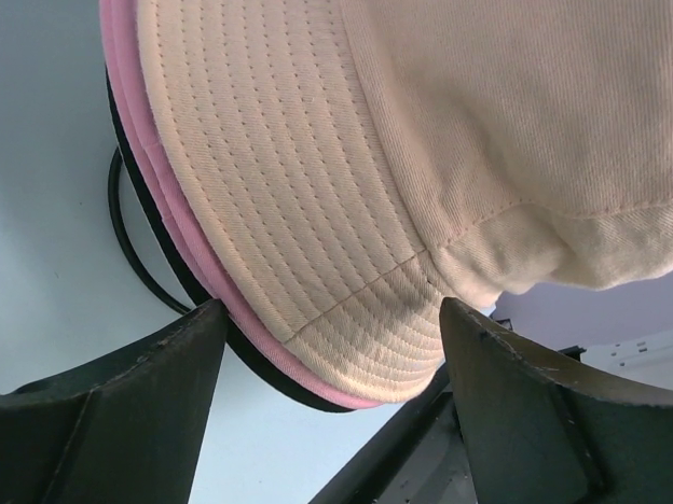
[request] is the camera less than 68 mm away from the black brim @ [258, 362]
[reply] No.
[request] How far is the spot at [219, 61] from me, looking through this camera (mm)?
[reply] Maybe 123 mm.
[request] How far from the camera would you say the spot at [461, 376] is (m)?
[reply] Estimated at 0.12 m.
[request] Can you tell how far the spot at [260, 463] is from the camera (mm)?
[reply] I'd say 250 mm.
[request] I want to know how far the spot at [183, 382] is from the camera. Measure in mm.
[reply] 106 mm, roughly.
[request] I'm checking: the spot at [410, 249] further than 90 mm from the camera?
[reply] Yes.
